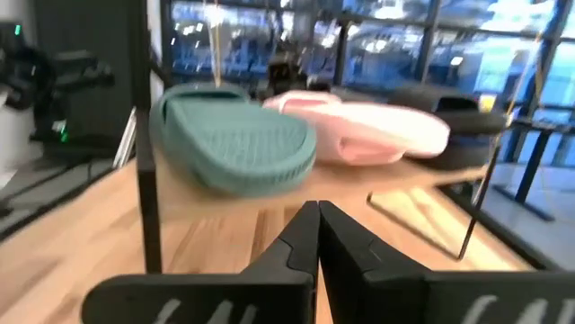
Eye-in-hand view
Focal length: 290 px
**Question:** Checking: how far is the spot at (287,138) from my camera right now?
**Answer:** Approx. 204 mm.

**Question:** Next: the green slide seen at (235,143) or the spot at (119,190), which is closer to the camera?
**Answer:** The green slide seen at (235,143).

**Question:** How far does the green slide seen at (235,143) sit from the spot at (250,163)?
**Answer:** Approx. 20 mm.

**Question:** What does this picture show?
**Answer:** A black gripper points at a raised wooden shelf on a wooden table, with green, pink and black slide sandals on the shelf and large windows behind.

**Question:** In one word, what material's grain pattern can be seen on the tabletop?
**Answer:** Wood

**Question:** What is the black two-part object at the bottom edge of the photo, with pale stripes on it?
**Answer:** The robot's gripper

**Question:** Given the spot at (331,266) and the spot at (174,66), return the one closer to the camera.
**Answer:** The spot at (331,266).

